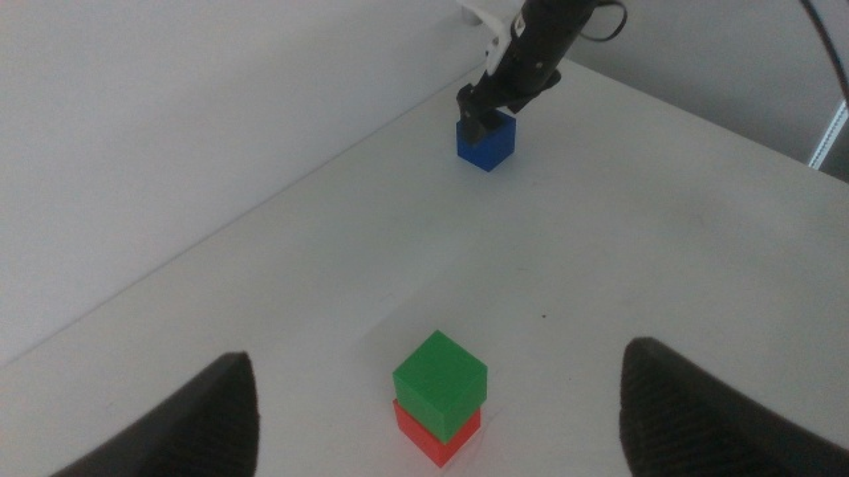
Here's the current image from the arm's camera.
Only counting the approach direction, the green cube seen at (441, 376) is forward of the fingertip plane by 257 mm.
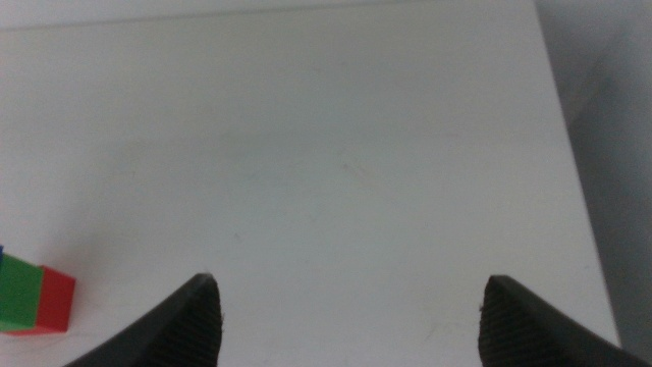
Only counting the approach direction, the green cube seen at (21, 275) is forward of the fingertip plane by 227 mm.
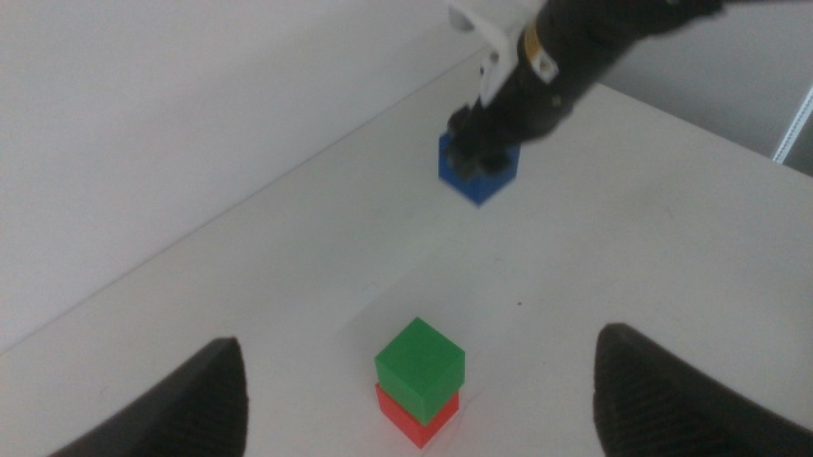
Only counting the approach direction, the green cube seen at (422, 361) is forward of the fingertip plane by 258 mm.
